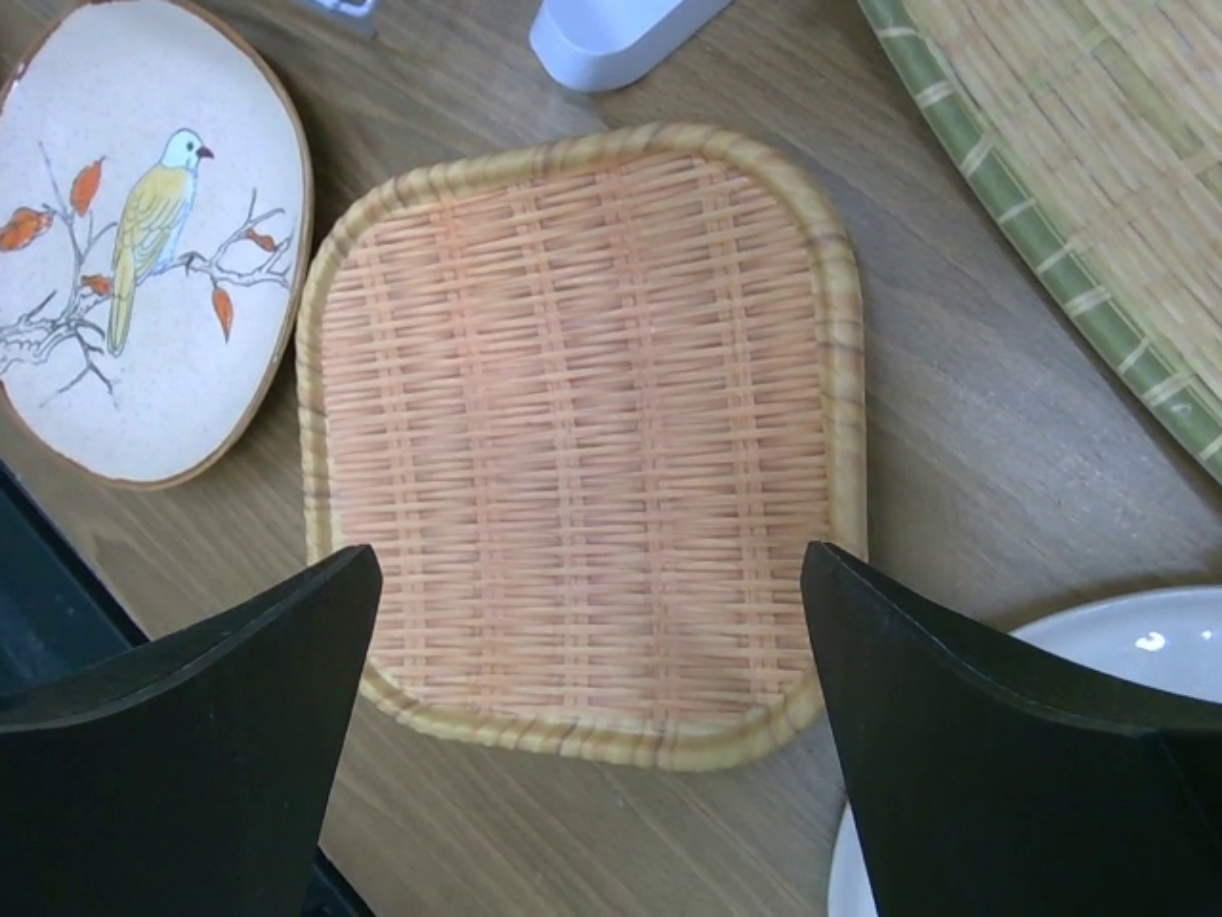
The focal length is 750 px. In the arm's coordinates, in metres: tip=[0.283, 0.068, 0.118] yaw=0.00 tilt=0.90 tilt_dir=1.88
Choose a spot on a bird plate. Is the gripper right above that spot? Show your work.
Bird plate: pixel (159, 186)
Where the gripper would land: (704, 515)
Gap right in the picture: about -0.235 m
Gap up in the picture: about 0.136 m
Picture right, in the arm's axes = (cos(yaw), sin(yaw)) = (cos(0.00), sin(0.00)) = (1.000, 0.000)
Picture up, in the arm's axes = (-sin(yaw), cos(yaw)) = (0.000, 1.000)
Move = gap right * picture right + gap up * picture up = -0.235 * (1.000, 0.000) + 0.136 * (0.000, 1.000) = (-0.235, 0.136) m
Goal = tip + move = (0.283, 0.068) + (-0.235, 0.136) = (0.048, 0.204) m
Distance to move = sqrt((-0.235)^2 + 0.136^2) = 0.272 m
Lined up (within 0.02 m)? 0.272 >= 0.02, so no
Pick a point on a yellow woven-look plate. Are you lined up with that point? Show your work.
Yellow woven-look plate: pixel (583, 415)
Where the gripper would land: (704, 515)
Gap right in the picture: about -0.042 m
Gap up in the picture: about 0.033 m
Picture right, in the arm's axes = (cos(yaw), sin(yaw)) = (cos(0.00), sin(0.00)) = (1.000, 0.000)
Picture up, in the arm's axes = (-sin(yaw), cos(yaw)) = (0.000, 1.000)
Move = gap right * picture right + gap up * picture up = -0.042 * (1.000, 0.000) + 0.033 * (0.000, 1.000) = (-0.042, 0.033) m
Goal = tip + move = (0.283, 0.068) + (-0.042, 0.033) = (0.241, 0.101) m
Distance to move = sqrt((-0.042)^2 + 0.033^2) = 0.053 m
Lined up (within 0.02 m)? 0.053 >= 0.02, so no
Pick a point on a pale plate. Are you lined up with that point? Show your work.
Pale plate: pixel (1148, 639)
Where the gripper would land: (704, 515)
Gap right in the picture: about 0.120 m
Gap up in the picture: about -0.030 m
Picture right, in the arm's axes = (cos(yaw), sin(yaw)) = (cos(0.00), sin(0.00)) = (1.000, 0.000)
Picture up, in the arm's axes = (-sin(yaw), cos(yaw)) = (0.000, 1.000)
Move = gap right * picture right + gap up * picture up = 0.120 * (1.000, 0.000) + (-0.030) * (0.000, 1.000) = (0.120, -0.030) m
Goal = tip + move = (0.283, 0.068) + (0.120, -0.030) = (0.403, 0.038) m
Distance to move = sqrt(0.120^2 + (-0.030)^2) = 0.124 m
Lined up (within 0.02 m)? 0.124 >= 0.02, so no
